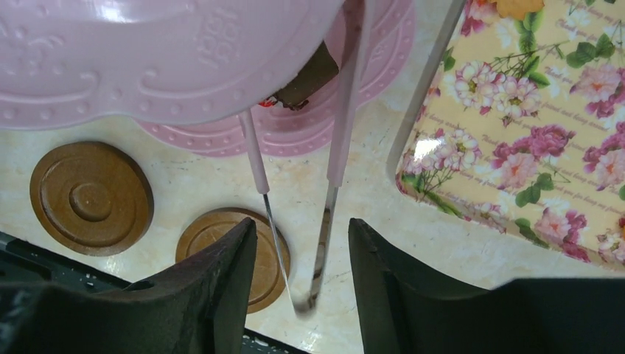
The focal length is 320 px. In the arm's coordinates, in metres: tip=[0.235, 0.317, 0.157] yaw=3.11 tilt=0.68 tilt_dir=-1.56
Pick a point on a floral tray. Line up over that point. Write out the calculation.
Floral tray: pixel (513, 161)
Going straight down, the gripper lands at: (312, 172)
Gap right in the image ≈ 0.176 m
Gap up in the image ≈ 0.012 m
Image right, in the arm's axes = (cos(yaw), sin(yaw)) = (cos(3.11), sin(3.11)) = (-1.000, 0.032)
Image up, in the arm's axes = (-sin(yaw), cos(yaw)) = (-0.032, -1.000)
Move = gap right × image right + gap up × image up = 0.176 × (-1.000, 0.032) + 0.012 × (-0.032, -1.000) = (-0.176, -0.006) m
New position = tip + move = (0.235, 0.317) + (-0.176, -0.006) = (0.059, 0.311) m
Length of the move = √((-0.176)² + (-0.006)²) = 0.176 m
Lined up before moving (within 0.02 m)? 0.176 ≥ 0.02, so no
